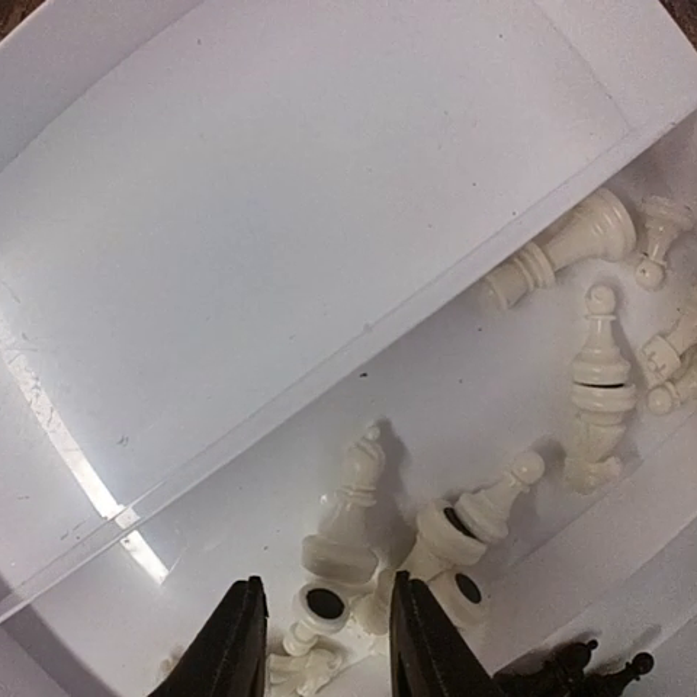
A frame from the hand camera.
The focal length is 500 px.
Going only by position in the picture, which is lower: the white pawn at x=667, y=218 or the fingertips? The fingertips
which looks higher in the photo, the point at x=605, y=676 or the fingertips The fingertips
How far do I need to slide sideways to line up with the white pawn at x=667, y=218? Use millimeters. 91 millimeters right
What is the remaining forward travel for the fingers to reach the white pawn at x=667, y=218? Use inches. Roughly 2.0 inches
